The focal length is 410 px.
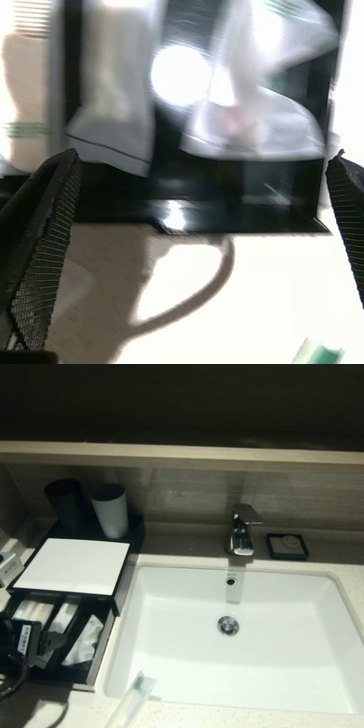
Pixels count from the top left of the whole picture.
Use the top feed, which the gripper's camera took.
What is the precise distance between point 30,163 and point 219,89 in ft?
0.333

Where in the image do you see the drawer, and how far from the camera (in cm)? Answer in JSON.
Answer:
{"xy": [172, 219], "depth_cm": 21.3}

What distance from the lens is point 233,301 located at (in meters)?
0.246

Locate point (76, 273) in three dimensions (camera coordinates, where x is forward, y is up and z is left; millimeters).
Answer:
(234, -53, 61)

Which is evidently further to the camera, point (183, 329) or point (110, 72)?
point (183, 329)

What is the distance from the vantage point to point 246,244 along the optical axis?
0.240 metres

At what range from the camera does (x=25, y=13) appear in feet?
0.608

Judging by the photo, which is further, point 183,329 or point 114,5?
point 183,329

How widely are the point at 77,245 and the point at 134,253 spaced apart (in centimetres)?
3.3

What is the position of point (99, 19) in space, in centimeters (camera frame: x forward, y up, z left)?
(19.2, 7.7, 3.9)

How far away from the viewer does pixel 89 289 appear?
237mm

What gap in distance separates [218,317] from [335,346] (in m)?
0.078

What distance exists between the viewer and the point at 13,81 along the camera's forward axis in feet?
0.628

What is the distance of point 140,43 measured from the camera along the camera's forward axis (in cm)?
19.8

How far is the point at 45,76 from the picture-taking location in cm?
19.3

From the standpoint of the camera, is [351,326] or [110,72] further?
[351,326]

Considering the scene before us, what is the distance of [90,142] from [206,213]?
2.77 inches

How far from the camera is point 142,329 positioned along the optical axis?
24.5 cm
